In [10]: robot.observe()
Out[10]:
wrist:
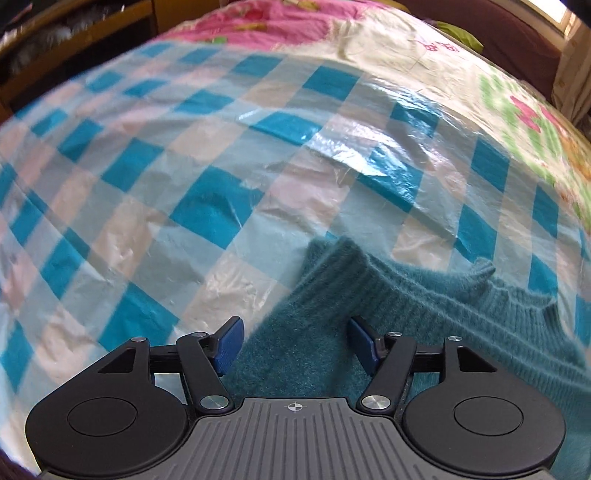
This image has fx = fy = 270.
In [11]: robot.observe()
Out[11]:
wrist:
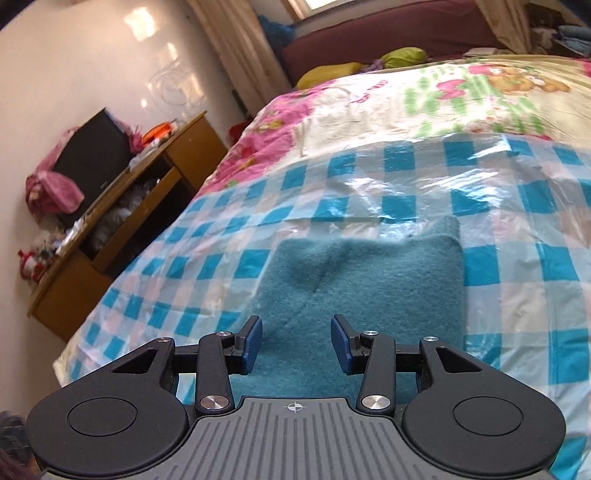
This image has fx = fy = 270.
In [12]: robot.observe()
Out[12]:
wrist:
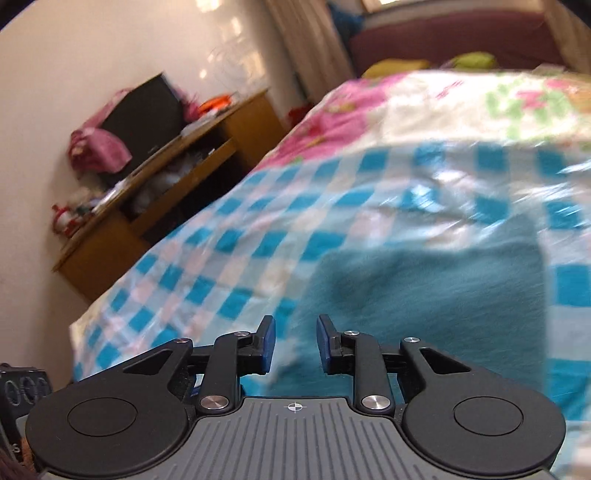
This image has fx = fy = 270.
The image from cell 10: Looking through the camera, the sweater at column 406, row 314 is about 5.3 inches away.
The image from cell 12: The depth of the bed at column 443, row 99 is 23.6 inches.
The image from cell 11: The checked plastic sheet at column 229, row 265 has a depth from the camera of 18.3 inches.
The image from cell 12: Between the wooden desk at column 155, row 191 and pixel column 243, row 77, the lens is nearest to the wooden desk at column 155, row 191.
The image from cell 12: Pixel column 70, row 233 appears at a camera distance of 39.8 inches.
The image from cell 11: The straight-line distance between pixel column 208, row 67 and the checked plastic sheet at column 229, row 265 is 87.8 inches.
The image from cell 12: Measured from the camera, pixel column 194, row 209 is 49.0 inches away.
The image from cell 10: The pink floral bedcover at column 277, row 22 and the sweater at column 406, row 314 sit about 23.3 inches from each other.
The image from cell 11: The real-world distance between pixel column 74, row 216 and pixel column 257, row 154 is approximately 41.8 inches.
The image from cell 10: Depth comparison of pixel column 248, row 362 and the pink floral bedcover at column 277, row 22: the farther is the pink floral bedcover at column 277, row 22.
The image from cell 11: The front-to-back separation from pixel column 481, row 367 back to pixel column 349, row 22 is 54.2 inches.
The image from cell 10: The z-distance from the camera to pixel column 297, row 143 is 9.2 inches.
